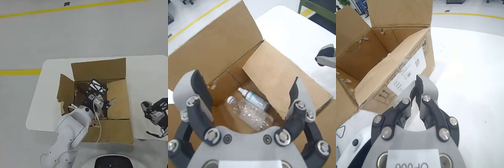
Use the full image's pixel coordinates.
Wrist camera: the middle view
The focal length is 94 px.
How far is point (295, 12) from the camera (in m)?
0.520
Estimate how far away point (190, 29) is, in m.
1.806
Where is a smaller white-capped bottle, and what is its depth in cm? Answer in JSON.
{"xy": [254, 99], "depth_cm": 34.8}
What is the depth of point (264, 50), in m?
0.294
